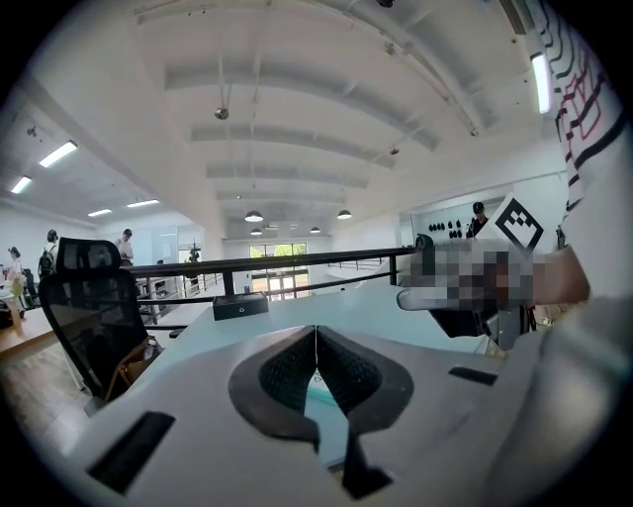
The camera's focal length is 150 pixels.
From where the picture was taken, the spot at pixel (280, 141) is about 311 centimeters away.
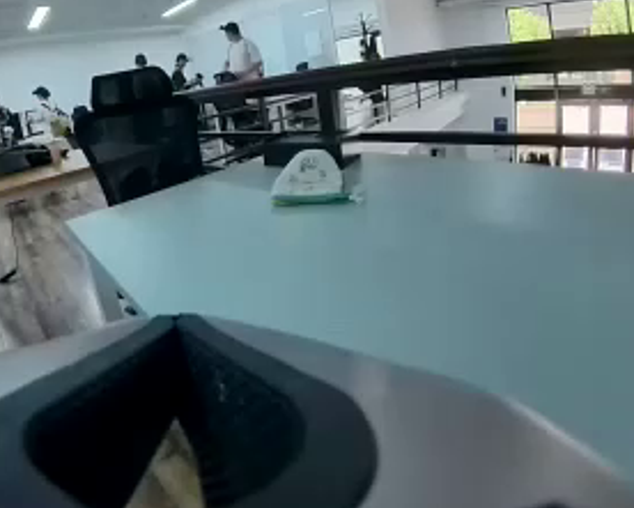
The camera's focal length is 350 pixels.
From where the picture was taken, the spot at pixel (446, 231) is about 59 centimeters away.
